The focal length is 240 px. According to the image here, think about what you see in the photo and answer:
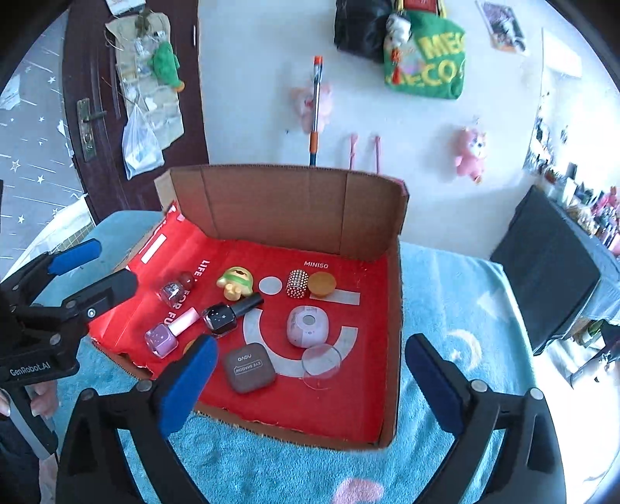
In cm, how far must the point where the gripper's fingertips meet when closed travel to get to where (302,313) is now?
12.9

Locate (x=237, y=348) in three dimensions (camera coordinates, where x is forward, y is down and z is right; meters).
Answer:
(0.232, 0.083, -0.077)

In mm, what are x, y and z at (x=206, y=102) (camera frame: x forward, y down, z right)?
(995, -938, -584)

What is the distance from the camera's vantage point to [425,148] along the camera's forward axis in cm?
89.2

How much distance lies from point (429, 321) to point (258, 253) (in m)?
0.267

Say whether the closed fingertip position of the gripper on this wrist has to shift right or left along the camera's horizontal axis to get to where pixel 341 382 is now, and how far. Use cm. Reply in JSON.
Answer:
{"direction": "right", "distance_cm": 3.0}

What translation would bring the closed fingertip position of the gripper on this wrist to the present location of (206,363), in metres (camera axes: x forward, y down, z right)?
(-0.034, 0.006, -0.049)

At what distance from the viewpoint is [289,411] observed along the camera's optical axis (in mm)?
201

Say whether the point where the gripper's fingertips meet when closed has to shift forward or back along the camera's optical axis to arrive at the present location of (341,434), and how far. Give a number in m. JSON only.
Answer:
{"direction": "forward", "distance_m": 0.053}

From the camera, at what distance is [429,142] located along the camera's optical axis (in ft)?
2.838

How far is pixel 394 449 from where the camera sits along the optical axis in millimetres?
172

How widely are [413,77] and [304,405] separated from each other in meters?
0.994

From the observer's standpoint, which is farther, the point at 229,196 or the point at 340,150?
the point at 340,150

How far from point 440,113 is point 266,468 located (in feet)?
3.957

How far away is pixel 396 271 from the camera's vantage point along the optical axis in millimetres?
240

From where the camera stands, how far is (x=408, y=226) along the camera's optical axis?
1212mm

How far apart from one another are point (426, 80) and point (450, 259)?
727mm

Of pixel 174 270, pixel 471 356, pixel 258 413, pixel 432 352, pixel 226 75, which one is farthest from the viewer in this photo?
pixel 226 75

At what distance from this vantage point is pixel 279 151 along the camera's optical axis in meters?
1.134

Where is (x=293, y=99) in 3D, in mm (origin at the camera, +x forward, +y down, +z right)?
(871, -767, -76)

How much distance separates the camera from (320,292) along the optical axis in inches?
11.53

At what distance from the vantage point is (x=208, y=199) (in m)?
0.336

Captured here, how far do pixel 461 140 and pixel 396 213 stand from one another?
885mm

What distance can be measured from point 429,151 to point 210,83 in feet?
3.868

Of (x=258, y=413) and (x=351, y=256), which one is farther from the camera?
(x=351, y=256)

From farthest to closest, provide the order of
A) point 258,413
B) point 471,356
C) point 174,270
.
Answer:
point 174,270 → point 471,356 → point 258,413

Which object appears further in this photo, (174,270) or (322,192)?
(174,270)
